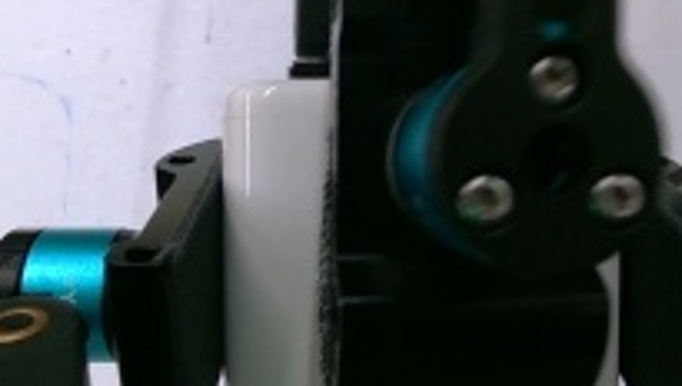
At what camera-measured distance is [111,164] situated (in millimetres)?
310

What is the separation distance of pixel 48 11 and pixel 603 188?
326mm

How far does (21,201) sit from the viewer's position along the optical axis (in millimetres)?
316

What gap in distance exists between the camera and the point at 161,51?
317 mm

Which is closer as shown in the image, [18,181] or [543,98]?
[543,98]

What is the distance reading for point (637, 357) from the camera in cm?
8.9

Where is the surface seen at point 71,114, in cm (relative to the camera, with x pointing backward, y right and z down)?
(-32.0, -11.9, -3.5)

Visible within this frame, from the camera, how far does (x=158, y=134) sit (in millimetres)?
307

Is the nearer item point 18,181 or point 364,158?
point 364,158

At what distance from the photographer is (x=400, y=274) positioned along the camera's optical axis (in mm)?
75

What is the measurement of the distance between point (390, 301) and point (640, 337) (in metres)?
0.035

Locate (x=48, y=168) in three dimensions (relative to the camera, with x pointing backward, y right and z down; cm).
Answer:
(-31.7, -12.8, -1.1)

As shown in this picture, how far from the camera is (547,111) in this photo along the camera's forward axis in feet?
0.212

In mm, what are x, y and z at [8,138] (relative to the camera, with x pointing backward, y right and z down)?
(-325, -150, -25)

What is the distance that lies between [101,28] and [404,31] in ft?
0.906

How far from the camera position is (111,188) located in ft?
1.008

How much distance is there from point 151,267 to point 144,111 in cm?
25.5

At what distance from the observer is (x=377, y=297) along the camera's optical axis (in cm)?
7.4

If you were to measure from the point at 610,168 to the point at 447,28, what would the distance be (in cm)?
2.7

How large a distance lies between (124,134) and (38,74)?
0.056 meters
